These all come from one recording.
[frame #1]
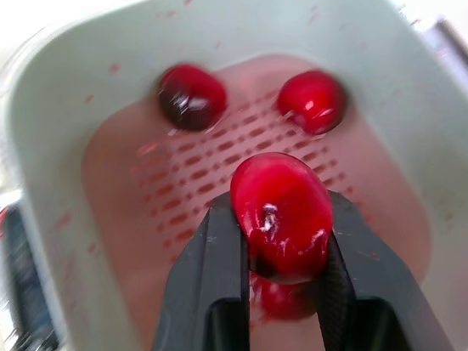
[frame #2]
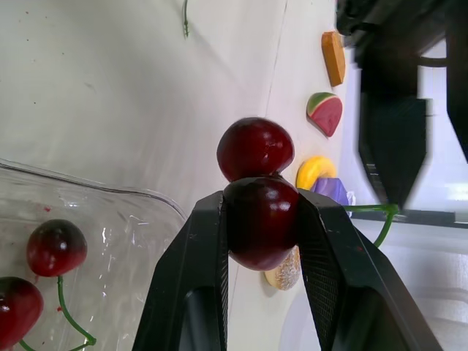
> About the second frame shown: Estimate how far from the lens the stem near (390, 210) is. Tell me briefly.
Close to 12 centimeters.
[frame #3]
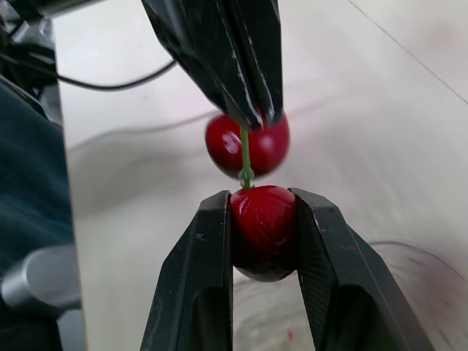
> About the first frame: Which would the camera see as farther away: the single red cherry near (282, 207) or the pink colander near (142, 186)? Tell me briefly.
Looks like the pink colander.
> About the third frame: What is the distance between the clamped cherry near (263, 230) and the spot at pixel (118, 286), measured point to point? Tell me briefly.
Roughly 20 centimeters.
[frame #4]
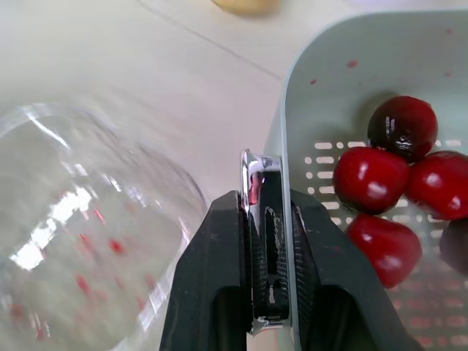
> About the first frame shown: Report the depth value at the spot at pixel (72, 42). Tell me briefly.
Approximately 12 centimeters.
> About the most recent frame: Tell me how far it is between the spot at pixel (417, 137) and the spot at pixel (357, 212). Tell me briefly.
~4 centimeters
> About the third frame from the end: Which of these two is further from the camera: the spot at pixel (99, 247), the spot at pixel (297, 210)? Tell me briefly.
The spot at pixel (99, 247), it's more distant.
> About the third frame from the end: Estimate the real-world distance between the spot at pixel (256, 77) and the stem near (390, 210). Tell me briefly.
28 centimeters or so.
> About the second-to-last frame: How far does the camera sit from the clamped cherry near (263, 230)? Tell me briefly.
Looks like 8 centimeters.
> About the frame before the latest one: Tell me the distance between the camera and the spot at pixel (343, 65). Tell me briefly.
Close to 31 centimeters.
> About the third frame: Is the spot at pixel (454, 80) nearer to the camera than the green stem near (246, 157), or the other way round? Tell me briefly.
It looks like the green stem near (246, 157) is nearer.
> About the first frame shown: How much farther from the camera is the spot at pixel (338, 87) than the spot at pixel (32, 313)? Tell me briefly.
Looks like 7 centimeters.
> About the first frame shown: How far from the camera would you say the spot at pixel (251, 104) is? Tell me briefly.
Close to 17 centimeters.
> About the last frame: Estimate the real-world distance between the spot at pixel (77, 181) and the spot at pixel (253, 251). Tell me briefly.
About 22 centimeters apart.
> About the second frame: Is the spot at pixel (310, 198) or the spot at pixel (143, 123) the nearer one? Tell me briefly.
The spot at pixel (310, 198) sits closer.
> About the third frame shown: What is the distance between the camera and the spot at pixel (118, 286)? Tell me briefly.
I'd estimate 23 centimeters.
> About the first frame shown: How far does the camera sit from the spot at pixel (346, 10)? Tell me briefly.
About 14 centimeters from the camera.
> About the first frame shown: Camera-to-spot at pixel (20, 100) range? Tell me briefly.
Approximately 11 centimeters.
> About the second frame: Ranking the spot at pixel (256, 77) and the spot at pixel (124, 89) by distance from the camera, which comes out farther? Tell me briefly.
The spot at pixel (256, 77).
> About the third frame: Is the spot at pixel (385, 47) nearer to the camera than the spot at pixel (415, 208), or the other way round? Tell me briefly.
The closer one is the spot at pixel (415, 208).
